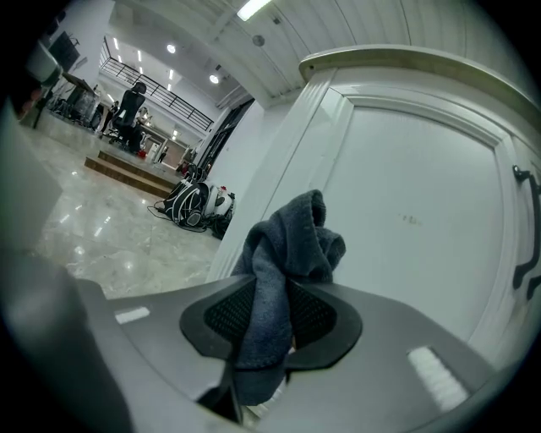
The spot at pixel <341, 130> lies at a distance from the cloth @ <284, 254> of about 0.141 metres.
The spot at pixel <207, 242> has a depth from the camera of 0.918 metres.
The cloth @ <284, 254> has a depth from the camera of 0.098 metres.
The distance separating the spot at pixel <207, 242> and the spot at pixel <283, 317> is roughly 0.994 metres.
